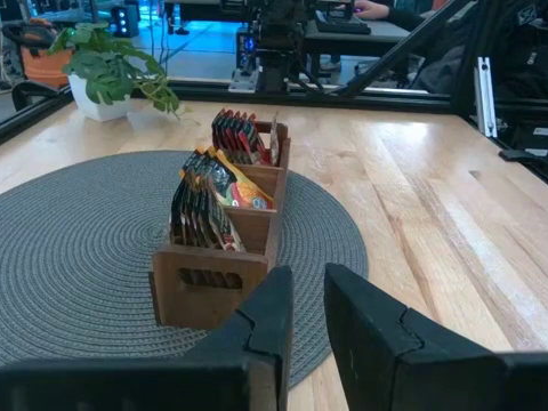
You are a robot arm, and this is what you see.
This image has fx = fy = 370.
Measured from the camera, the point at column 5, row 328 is 23.7cm away.
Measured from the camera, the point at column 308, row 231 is 34.3cm away.
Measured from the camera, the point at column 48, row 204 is 35.9cm away.
